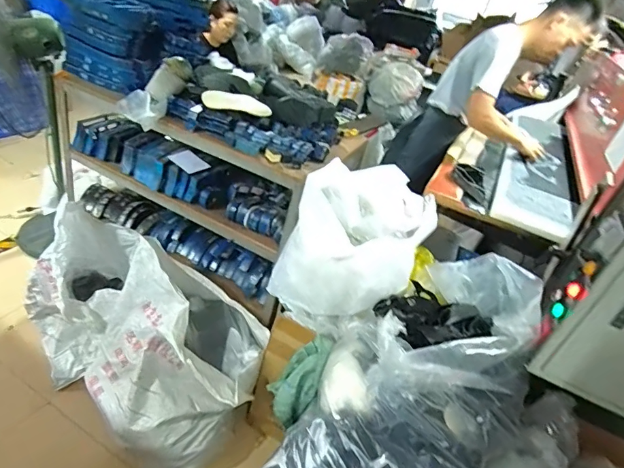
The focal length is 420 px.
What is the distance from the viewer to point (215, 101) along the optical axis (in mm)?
1365

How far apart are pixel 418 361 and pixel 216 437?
0.871 m

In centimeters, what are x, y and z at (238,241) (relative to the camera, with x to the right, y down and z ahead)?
(-27.3, 2.6, 153.8)

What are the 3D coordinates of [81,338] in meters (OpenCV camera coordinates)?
(-0.927, 0.420, 1.633)

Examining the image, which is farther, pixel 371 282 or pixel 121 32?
pixel 121 32

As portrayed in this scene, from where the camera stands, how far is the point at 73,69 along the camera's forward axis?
5.185 feet

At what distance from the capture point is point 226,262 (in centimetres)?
169.4

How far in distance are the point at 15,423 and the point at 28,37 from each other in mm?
1455

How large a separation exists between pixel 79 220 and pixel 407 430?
1.258 meters

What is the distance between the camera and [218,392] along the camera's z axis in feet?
4.172

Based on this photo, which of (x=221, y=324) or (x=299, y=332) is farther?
(x=221, y=324)

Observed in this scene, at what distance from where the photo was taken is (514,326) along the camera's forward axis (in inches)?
39.72

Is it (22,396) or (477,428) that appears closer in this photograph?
(477,428)

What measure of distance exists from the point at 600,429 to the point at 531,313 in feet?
1.353

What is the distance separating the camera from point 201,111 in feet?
4.524

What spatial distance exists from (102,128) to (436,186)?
129.9cm

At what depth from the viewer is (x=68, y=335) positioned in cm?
161.9

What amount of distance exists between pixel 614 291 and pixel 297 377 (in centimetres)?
85.7

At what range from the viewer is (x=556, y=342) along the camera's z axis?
3.126 feet

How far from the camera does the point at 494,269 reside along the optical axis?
109.4 cm

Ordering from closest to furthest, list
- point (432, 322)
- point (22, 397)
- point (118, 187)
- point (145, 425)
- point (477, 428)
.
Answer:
1. point (477, 428)
2. point (432, 322)
3. point (145, 425)
4. point (22, 397)
5. point (118, 187)

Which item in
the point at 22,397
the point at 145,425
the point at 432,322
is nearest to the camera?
the point at 432,322

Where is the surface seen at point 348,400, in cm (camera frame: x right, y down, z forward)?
(8.8, 41.8, 107.0)
